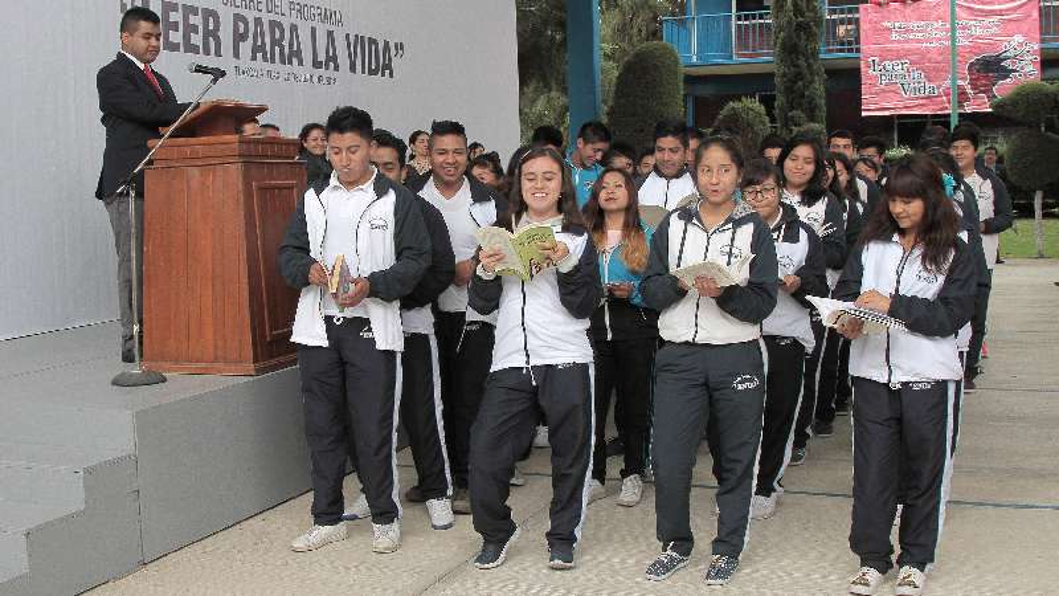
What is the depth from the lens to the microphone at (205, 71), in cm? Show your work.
Edges: (190, 66), (226, 76)
Actual size across the view ≈ 16.2 cm
Size in pixels = √((226 - 190)² + (76 - 66)²) = 37 px
Focal length ≈ 1220 px
Distance = focal length × actual size / size in pixels = 1220 × 16.2 / 37 = 534.2 cm
